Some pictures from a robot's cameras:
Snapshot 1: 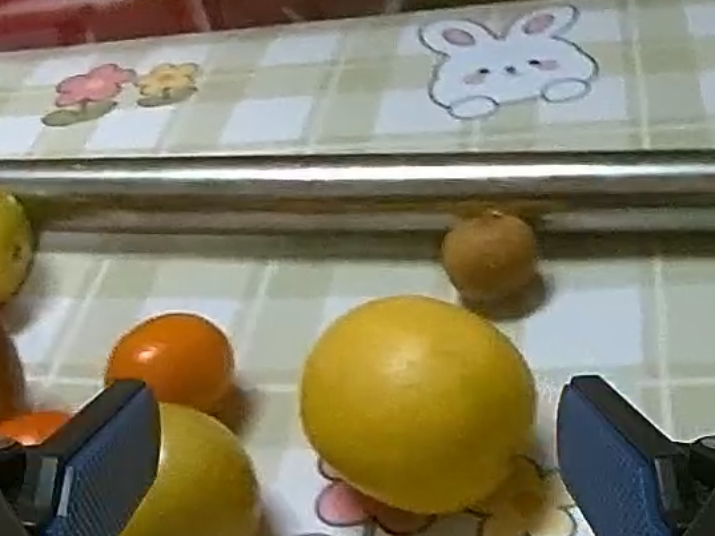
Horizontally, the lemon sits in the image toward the left.
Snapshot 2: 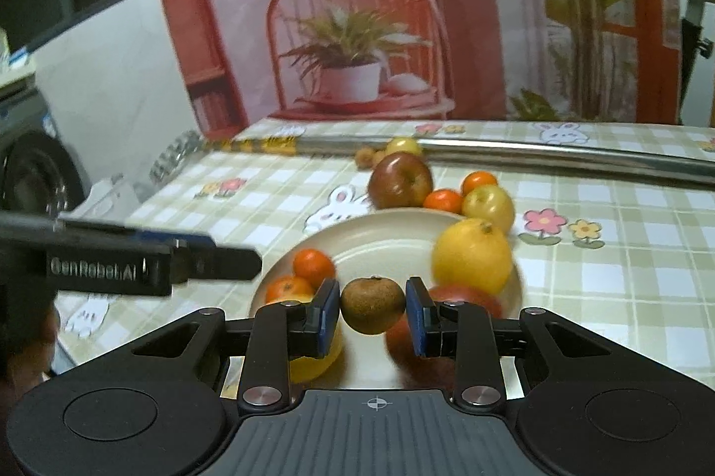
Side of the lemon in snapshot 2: right.
